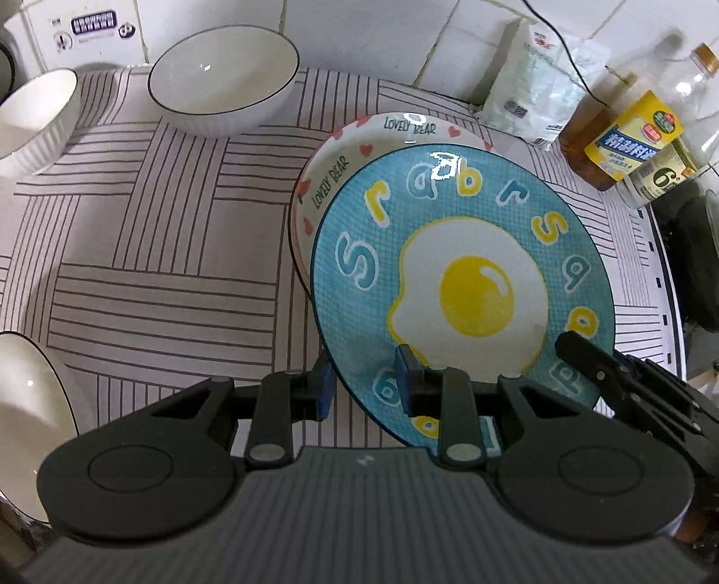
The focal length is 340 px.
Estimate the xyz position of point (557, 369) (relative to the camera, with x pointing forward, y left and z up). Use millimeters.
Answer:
(173, -118, -55)

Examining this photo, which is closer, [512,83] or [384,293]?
[384,293]

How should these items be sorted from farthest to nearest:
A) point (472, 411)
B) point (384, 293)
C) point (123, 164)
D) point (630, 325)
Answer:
point (630, 325)
point (123, 164)
point (384, 293)
point (472, 411)

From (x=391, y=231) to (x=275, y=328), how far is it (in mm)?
95

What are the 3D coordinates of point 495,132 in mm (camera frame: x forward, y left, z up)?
(324, -145, 159)

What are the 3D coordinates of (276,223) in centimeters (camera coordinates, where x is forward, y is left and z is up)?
(23.2, 6.1, 3.9)

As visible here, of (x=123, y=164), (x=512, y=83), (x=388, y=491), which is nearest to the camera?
(x=388, y=491)

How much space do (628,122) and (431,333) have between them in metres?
0.328

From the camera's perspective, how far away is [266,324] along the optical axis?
210mm

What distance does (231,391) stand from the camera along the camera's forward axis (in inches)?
3.41

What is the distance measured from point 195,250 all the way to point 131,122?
151 mm

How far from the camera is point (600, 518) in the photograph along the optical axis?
0.112 feet

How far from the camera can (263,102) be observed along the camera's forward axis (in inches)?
7.62

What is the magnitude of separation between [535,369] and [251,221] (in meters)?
0.212

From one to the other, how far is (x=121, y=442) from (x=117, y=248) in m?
0.197

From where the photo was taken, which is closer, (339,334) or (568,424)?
(568,424)

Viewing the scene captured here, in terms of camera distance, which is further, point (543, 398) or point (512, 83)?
point (512, 83)

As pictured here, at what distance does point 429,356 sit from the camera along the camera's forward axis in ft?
0.590

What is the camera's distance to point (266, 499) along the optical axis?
48mm

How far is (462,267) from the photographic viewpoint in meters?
0.204

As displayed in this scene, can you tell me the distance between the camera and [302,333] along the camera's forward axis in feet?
0.700

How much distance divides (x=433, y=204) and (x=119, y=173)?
245mm

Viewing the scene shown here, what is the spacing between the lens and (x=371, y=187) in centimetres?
18.5
